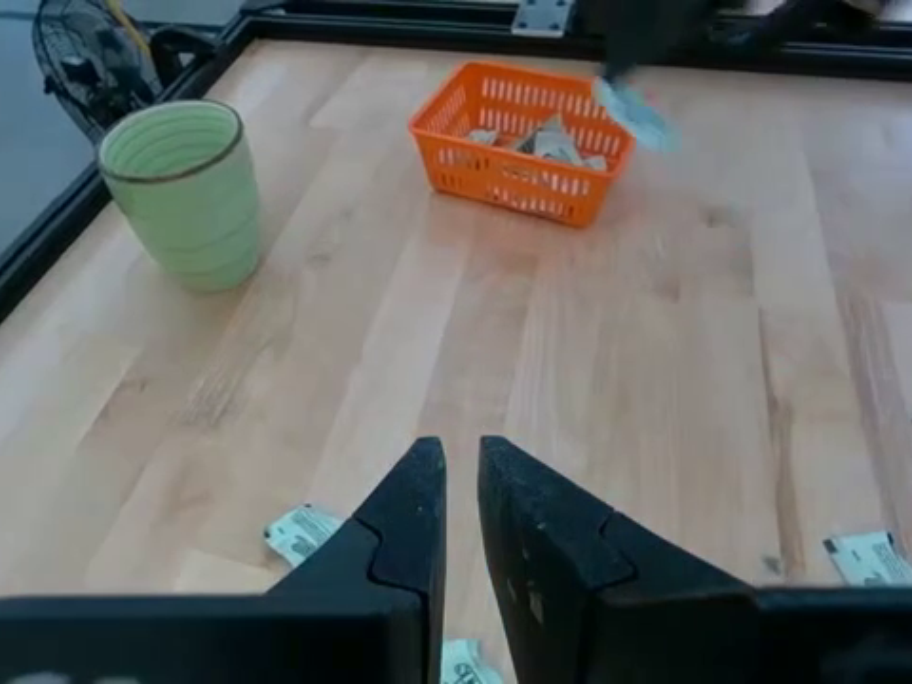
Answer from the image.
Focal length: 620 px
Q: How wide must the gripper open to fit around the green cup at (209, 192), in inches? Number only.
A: 3.1
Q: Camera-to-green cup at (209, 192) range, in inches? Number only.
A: 14.0
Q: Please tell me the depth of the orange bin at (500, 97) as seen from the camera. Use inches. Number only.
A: 19.5
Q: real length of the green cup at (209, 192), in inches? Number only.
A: 4.7
